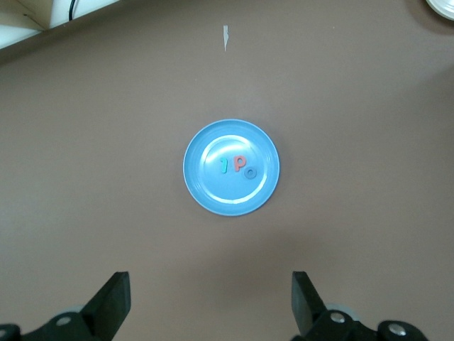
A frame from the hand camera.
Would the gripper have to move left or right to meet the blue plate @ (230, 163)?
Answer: right
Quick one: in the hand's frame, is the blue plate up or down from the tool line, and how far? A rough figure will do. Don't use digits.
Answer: up forty-eight millimetres
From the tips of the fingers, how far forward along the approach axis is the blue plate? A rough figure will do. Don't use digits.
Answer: four hundred twenty-two millimetres
